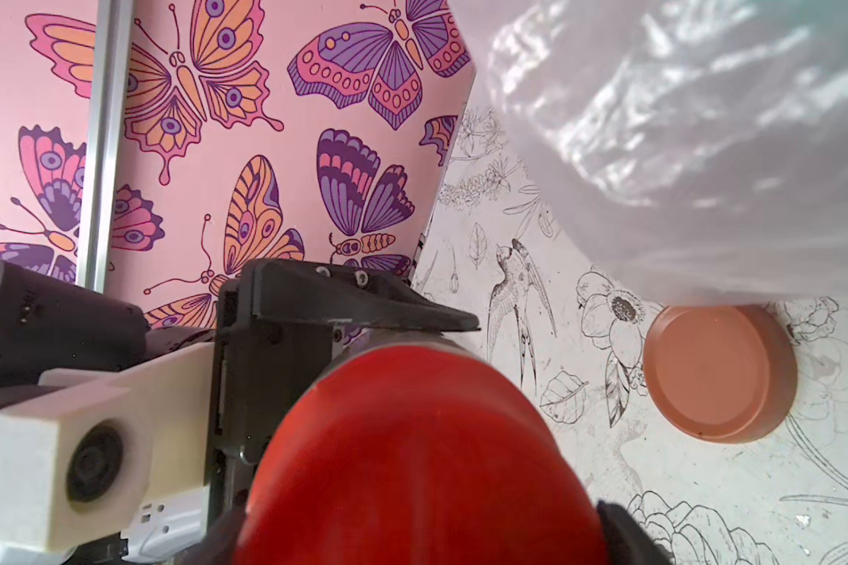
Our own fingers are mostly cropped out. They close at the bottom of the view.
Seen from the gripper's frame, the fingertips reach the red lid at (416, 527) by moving 0.1 inches to the left, 0.9 inches up and 0.6 inches back.
